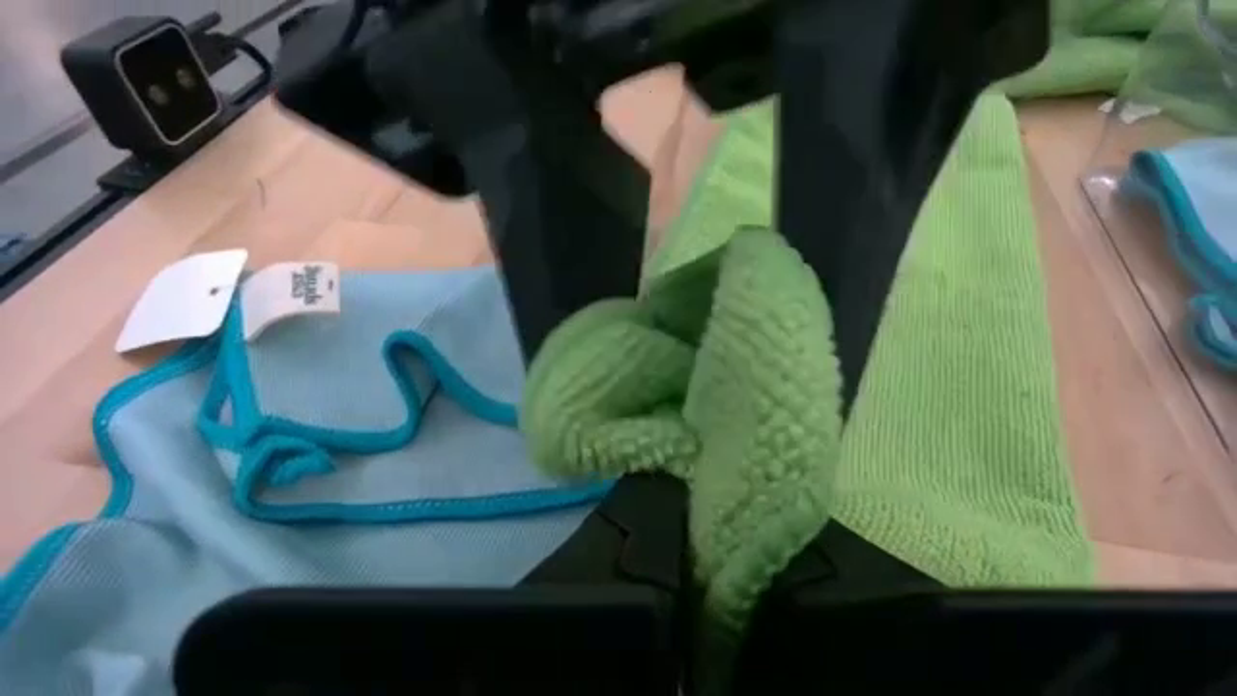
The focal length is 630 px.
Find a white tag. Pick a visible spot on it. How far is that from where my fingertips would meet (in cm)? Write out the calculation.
Where the fingertips would meet: pixel (682, 457), depth ≈ 10.9 cm
White tag: pixel (290, 289), depth ≈ 20.0 cm
Ahead = object depth - fingertip depth = 20.0 - 10.9 = 9.1 cm
Right of the fingertips ≈ -11.7 cm
Down from the fingertips ≈ -3.9 cm
Straight-line distance = √(ahead² + right² + down²) = √(9.1² + (-11.7)² + (-3.9)²) = 15.3 cm
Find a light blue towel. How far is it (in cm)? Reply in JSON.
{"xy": [337, 424], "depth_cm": 18.3}
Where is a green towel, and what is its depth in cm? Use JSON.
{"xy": [685, 376], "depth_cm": 9.5}
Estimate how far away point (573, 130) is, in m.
0.117
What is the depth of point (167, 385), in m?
0.187
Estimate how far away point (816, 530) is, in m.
0.069
